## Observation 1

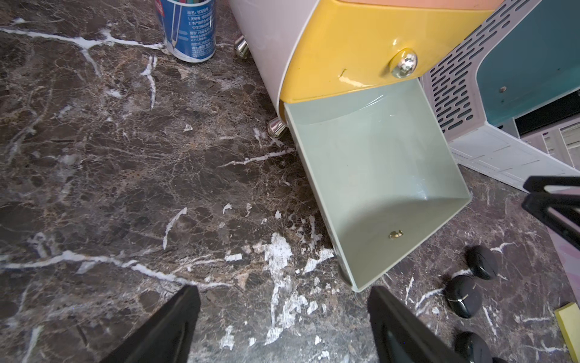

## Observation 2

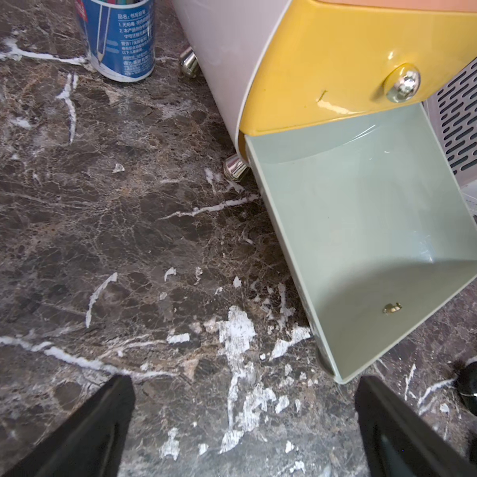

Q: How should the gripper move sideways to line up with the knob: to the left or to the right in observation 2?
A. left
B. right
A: B.
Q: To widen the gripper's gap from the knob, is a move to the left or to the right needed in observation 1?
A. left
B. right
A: A.
